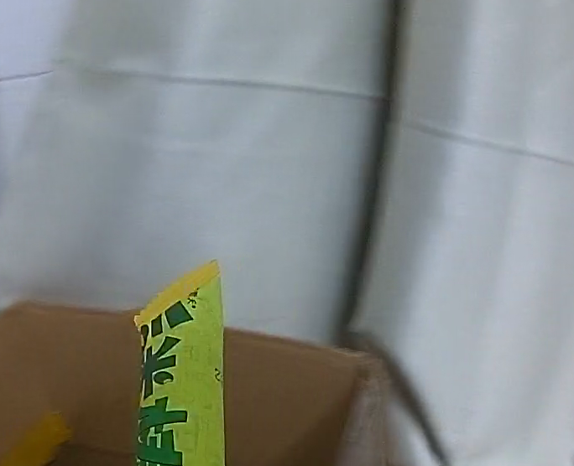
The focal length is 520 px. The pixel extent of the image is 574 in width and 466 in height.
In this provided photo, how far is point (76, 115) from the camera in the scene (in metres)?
0.261

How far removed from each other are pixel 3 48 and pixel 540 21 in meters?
0.365

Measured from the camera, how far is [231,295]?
0.308 metres

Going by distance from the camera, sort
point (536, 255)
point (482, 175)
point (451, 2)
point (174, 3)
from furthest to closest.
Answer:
point (536, 255), point (482, 175), point (451, 2), point (174, 3)

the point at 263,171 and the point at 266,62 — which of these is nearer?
the point at 266,62

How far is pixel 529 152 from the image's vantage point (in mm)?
307

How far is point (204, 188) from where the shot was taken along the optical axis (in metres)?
0.273

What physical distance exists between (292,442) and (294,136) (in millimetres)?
190

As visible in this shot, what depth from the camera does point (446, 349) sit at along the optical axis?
1.147 feet

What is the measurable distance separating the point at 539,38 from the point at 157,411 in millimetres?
303

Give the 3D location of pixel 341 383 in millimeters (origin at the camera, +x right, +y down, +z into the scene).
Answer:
(34, 87, 297)

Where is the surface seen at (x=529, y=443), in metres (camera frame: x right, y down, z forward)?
(0.236, 0.175, 0.421)

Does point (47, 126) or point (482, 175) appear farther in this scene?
point (482, 175)

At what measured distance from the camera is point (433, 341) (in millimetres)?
343

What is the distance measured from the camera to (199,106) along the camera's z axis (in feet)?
0.814

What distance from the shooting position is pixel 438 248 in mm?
318

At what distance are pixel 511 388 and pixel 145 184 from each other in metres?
0.320

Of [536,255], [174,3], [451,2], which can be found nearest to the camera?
[174,3]

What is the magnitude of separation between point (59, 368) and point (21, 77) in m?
0.224

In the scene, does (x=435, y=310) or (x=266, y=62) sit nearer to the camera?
(x=266, y=62)

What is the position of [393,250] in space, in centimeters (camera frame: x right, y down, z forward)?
(6.6, 0.8, 31.8)

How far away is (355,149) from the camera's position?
0.997 feet

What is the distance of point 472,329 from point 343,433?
0.122 metres
